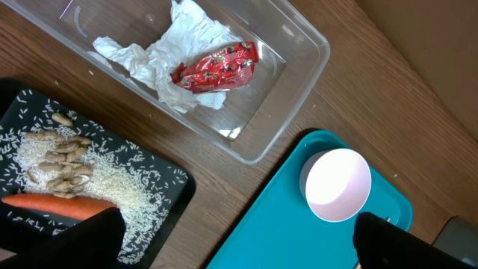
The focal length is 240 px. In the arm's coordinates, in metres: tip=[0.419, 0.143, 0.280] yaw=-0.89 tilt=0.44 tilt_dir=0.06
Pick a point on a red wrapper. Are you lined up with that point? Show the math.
Red wrapper: at (221, 72)
Spot straight below the gripper: (189, 139)
Offset right in the picture: about 0.035 m
Offset up in the picture: about 0.093 m
Picture right, in the arm's axes = (cos(yaw), sin(yaw)) = (cos(-0.89), sin(-0.89)) = (0.629, -0.777)
Picture up, in the arm's axes = (-sin(yaw), cos(yaw)) = (0.777, 0.629)
Move = offset right * picture right + offset up * picture up = 0.035 * (0.629, -0.777) + 0.093 * (0.777, 0.629) = (0.094, 0.031) m
Goal = tip + move = (0.419, 0.143) + (0.094, 0.031) = (0.513, 0.174) m
Distance to move = sqrt(0.094^2 + 0.031^2) = 0.099 m
Lined up (within 0.02 m)? 0.099 >= 0.02, so no
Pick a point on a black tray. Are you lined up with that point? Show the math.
Black tray: at (13, 89)
Spot straight below the gripper: (189, 139)
Offset right in the picture: about -0.219 m
Offset up in the picture: about 0.068 m
Picture right, in the arm's axes = (cos(yaw), sin(yaw)) = (cos(-0.89), sin(-0.89)) = (0.629, -0.777)
Picture up, in the arm's axes = (-sin(yaw), cos(yaw)) = (0.777, 0.629)
Move = offset right * picture right + offset up * picture up = -0.219 * (0.629, -0.777) + 0.068 * (0.777, 0.629) = (-0.085, 0.213) m
Goal = tip + move = (0.419, 0.143) + (-0.085, 0.213) = (0.334, 0.356) m
Distance to move = sqrt((-0.085)^2 + 0.213^2) = 0.229 m
Lined up (within 0.02 m)? 0.229 >= 0.02, so no
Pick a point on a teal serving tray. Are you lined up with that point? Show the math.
Teal serving tray: at (281, 238)
Spot straight below the gripper: (189, 139)
Offset right in the picture: about 0.155 m
Offset up in the picture: about -0.179 m
Picture right, in the arm's axes = (cos(yaw), sin(yaw)) = (cos(-0.89), sin(-0.89)) = (0.629, -0.777)
Picture up, in the arm's axes = (-sin(yaw), cos(yaw)) = (0.777, 0.629)
Move = offset right * picture right + offset up * picture up = 0.155 * (0.629, -0.777) + (-0.179) * (0.777, 0.629) = (-0.042, -0.233) m
Goal = tip + move = (0.419, 0.143) + (-0.042, -0.233) = (0.377, -0.090) m
Distance to move = sqrt((-0.042)^2 + (-0.233)^2) = 0.237 m
Lined up (within 0.02 m)? 0.237 >= 0.02, so no
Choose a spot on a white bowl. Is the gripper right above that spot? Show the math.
White bowl: at (336, 176)
Spot straight below the gripper: (189, 139)
Offset right in the picture: about 0.245 m
Offset up in the picture: about -0.067 m
Picture right, in the arm's axes = (cos(yaw), sin(yaw)) = (cos(-0.89), sin(-0.89)) = (0.629, -0.777)
Picture up, in the arm's axes = (-sin(yaw), cos(yaw)) = (0.777, 0.629)
Move = offset right * picture right + offset up * picture up = 0.245 * (0.629, -0.777) + (-0.067) * (0.777, 0.629) = (0.102, -0.233) m
Goal = tip + move = (0.419, 0.143) + (0.102, -0.233) = (0.521, -0.090) m
Distance to move = sqrt(0.102^2 + (-0.233)^2) = 0.254 m
Lined up (within 0.02 m)? 0.254 >= 0.02, so no
